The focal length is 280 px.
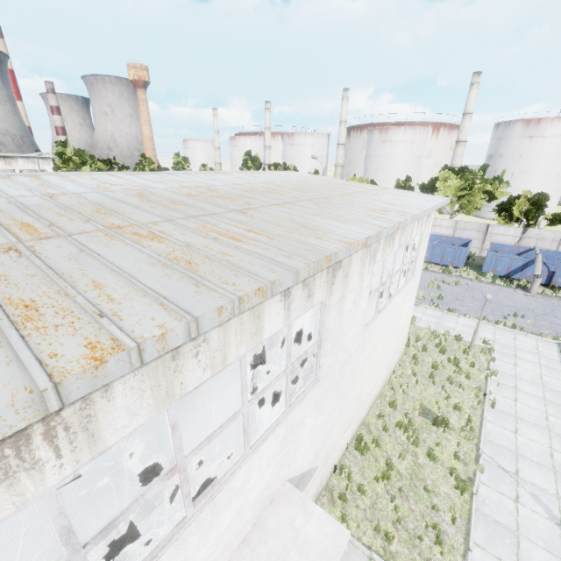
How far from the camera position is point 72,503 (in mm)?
8180

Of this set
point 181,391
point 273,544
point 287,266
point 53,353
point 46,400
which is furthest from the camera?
point 273,544

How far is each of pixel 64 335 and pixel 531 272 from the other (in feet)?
106

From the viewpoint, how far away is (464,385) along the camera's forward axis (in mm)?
12711

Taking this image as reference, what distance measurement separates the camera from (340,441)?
895 centimetres

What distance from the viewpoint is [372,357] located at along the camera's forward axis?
31.3 feet

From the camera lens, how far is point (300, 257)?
12.8 feet

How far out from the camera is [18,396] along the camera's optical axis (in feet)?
5.08

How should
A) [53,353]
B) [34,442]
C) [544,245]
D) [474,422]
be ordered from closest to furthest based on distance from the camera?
[53,353]
[34,442]
[474,422]
[544,245]

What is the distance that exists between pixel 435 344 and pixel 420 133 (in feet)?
197

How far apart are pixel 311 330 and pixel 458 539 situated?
9170mm

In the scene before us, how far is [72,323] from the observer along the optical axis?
2154 millimetres

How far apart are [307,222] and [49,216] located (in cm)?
440

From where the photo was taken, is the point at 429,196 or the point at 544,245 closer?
the point at 429,196

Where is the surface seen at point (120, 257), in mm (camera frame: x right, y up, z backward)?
(-1891, 275, -3316)

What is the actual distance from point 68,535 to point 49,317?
195cm

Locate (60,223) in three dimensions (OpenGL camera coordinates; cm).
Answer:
(-328, 86, -419)

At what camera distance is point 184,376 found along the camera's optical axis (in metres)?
2.99

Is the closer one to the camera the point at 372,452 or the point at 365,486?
the point at 365,486

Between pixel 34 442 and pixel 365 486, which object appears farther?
pixel 365 486

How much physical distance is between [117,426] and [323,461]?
23.5 ft

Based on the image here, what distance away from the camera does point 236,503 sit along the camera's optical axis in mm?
4559

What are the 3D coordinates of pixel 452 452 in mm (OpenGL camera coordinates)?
(6107, -6107, -9945)
